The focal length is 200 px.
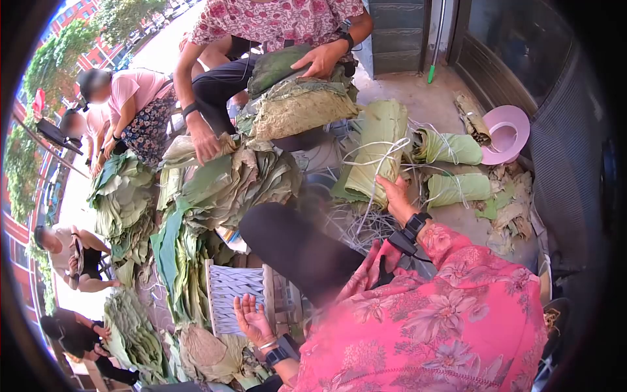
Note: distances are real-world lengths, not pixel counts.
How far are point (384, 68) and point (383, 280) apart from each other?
2.986 ft

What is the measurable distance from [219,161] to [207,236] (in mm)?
289

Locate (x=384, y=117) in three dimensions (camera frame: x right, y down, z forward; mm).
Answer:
(206, -195, 499)

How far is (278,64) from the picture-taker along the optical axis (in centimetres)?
50.7

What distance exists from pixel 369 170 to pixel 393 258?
0.232 m

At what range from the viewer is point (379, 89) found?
85.8 centimetres

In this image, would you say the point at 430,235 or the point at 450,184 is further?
the point at 450,184

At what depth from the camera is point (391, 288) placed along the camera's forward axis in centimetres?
29.0

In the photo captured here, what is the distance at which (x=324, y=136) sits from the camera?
0.891m

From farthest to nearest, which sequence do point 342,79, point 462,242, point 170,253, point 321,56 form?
point 170,253
point 342,79
point 321,56
point 462,242

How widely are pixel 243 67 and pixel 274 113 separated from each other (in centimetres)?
41.6

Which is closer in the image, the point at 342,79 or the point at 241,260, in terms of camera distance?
the point at 342,79

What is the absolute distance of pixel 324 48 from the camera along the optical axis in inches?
16.35

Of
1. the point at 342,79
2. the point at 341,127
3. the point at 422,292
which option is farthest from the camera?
the point at 341,127

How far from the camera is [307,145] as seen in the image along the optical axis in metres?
0.897

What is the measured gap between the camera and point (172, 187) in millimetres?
964

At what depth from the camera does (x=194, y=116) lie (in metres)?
0.528

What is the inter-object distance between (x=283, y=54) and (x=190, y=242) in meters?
0.711

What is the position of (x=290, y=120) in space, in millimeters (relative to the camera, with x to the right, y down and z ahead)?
(-40, -145, 413)

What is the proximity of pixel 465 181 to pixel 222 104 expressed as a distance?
39.97 inches

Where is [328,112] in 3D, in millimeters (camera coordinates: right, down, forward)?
(45, -171, 428)

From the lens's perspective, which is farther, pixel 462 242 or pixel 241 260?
pixel 241 260

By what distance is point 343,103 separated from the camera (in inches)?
17.12
